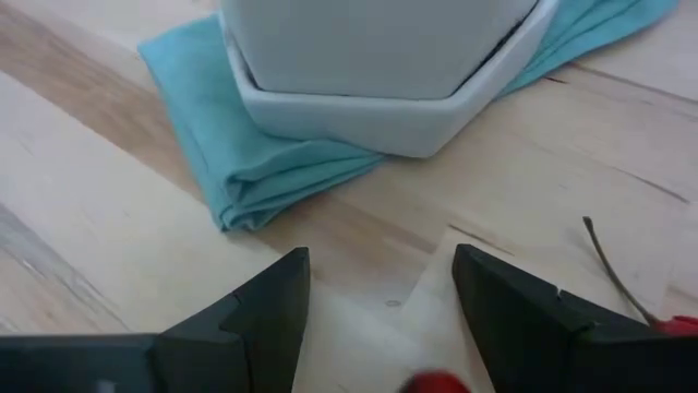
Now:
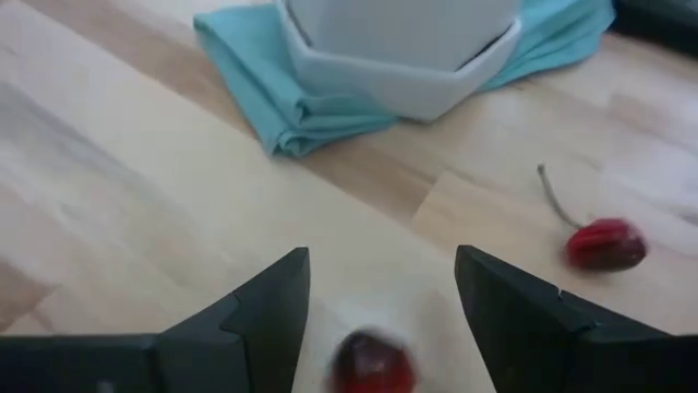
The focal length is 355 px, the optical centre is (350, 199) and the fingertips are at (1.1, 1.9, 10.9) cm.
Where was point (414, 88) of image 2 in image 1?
[396, 124]
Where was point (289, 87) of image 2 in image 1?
[223, 155]
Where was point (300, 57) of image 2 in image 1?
[248, 102]
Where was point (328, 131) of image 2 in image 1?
[286, 195]
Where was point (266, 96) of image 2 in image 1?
[205, 162]
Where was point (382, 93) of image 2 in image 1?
[353, 134]
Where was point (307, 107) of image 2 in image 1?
[244, 180]
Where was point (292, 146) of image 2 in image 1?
[243, 222]
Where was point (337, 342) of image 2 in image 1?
out of view
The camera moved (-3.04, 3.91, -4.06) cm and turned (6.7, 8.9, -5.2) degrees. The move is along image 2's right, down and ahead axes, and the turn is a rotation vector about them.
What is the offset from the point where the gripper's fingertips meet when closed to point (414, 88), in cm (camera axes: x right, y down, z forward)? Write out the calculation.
Same point in image 1: (396, 124)
Lens distortion: small
Corrected for the turn = (396, 124) rotated by (-6.7, -8.9, 5.2) degrees = (345, 169)
Disparity in y = 169 - 88 = 81 px
Pixels from centre = 169 - 199 = -30 px
Depth = (focal length * move down - pixels from centre * move ahead) / disparity = (355 * 3.91 - (-30) * (-4.06)) / 81 = (1388.05 - 121.8) / 81 = 1266.25 / 81 = 15.6 cm
Right of the camera = (x - centre x) * depth / focal length = (414 - 350) * 15.6 / 355 = 2.8 cm
Down from the camera = (y - centre y) * depth / focal length = (88 - 199) * 15.6 / 355 = -4.9 cm
From the fingertips = (right, down, depth) - fingertips = (2.8, -4.9, 15.6) - (1.1, 1.9, 10.9) = (1.7, -6.8, 4.7) cm
Is that point where the fingertips would close? no
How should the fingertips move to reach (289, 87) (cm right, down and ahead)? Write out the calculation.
Same point in image 1: (223, 155)
Lens distortion: small
Corrected for the turn = (223, 155) rotated by (-6.7, -8.9, 5.2) degrees = (161, 181)
Disparity in x = 161 - 289 = -128 px
Pixels from centre = 161 - 350 = -189 px
Depth = (focal length * move right - pixels from centre * move ahead) / disparity = (355 * (-3.04) - (-189) * (-4.06)) / (-128) = (-1079.2 - 767.34) / (-128) = -1846.54 / (-128) = 14.4 cm
Right of the camera = (x - centre x) * depth / focal length = (289 - 350) * 14.4 / 355 = -2.5 cm
Down from the camera = (y - centre y) * depth / focal length = (87 - 199) * 14.4 / 355 = -4.5 cm
From the fingertips = (right, down, depth) - fingertips = (-2.5, -4.5, 14.4) - (1.1, 1.9, 10.9) = (-3.6, -6.4, 3.5) cm
Is that point where the fingertips would close? no
